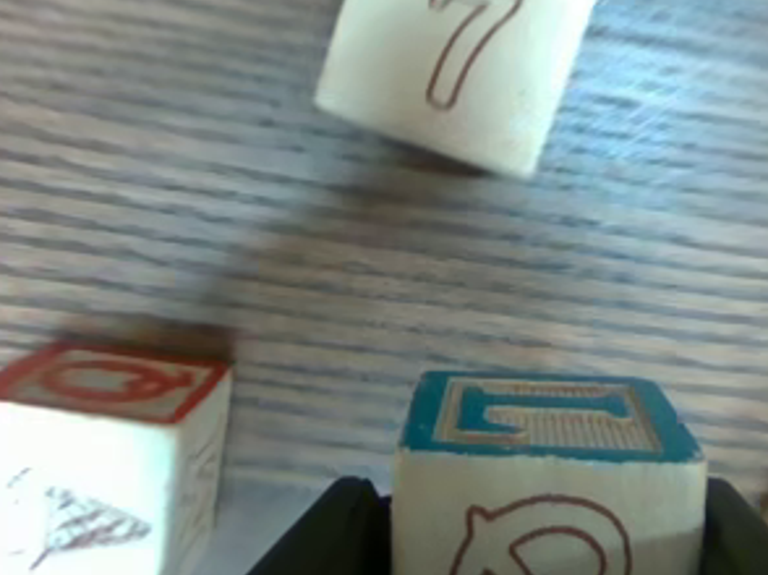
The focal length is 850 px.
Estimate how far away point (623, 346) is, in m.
0.146
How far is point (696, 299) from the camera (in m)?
0.145
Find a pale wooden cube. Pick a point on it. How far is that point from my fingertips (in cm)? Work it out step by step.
Where the fingertips would meet: at (504, 527), depth: about 9.5 cm
Pale wooden cube: at (552, 463), depth: about 7.8 cm
Ahead = object depth - fingertip depth = 7.8 - 9.5 = -1.7 cm
Right of the fingertips: about 0.5 cm
Down from the fingertips: about -1.2 cm
Distance = sqrt(ahead^2 + right^2 + down^2) = sqrt((-1.7)^2 + 0.5^2 + (-1.2)^2) = 2.1 cm
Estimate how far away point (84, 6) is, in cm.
13.4
